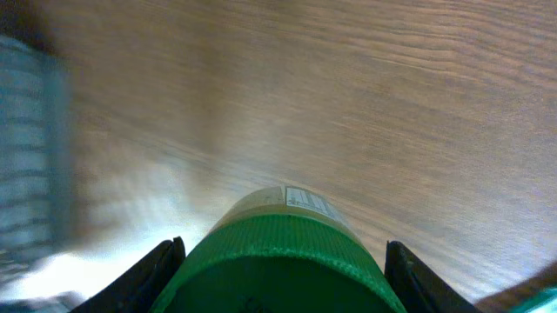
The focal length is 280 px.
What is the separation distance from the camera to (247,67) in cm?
29.1

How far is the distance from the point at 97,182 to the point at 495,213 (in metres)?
0.487

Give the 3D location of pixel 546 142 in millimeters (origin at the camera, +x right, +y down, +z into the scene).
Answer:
(190, -9, 197)

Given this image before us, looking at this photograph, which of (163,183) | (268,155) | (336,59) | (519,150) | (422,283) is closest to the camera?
(422,283)

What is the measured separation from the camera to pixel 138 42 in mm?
350

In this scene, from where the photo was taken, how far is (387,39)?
0.232 meters

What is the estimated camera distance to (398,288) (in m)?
0.071

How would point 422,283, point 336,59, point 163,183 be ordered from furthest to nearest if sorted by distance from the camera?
1. point 163,183
2. point 336,59
3. point 422,283

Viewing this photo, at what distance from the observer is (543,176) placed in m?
0.200

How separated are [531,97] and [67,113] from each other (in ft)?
1.802

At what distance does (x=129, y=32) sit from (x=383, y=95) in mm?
318

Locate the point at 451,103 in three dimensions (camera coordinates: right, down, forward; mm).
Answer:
(137, -40, 219)

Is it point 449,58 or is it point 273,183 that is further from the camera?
point 273,183

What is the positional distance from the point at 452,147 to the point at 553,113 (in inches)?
2.50

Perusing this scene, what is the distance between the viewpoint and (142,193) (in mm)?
384

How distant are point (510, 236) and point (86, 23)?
53.4 centimetres

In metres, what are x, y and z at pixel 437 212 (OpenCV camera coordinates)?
(0.134, 0.047, 0.232)

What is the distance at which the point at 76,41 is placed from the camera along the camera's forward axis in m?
0.401

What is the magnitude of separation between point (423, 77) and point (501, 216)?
12.2 centimetres

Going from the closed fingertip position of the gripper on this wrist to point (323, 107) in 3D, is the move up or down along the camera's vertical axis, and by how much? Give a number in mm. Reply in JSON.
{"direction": "up", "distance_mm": 80}

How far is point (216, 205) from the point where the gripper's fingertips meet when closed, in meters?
0.248

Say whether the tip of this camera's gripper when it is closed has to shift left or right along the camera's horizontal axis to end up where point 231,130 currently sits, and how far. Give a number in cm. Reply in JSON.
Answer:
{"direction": "left", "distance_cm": 4.8}

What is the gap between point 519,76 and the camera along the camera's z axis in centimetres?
19.9

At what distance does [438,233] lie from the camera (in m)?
0.234

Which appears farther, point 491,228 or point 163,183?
point 163,183

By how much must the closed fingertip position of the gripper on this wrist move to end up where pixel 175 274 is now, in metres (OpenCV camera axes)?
(-0.028, -0.002, -0.017)

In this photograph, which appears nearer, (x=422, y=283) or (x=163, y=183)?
(x=422, y=283)
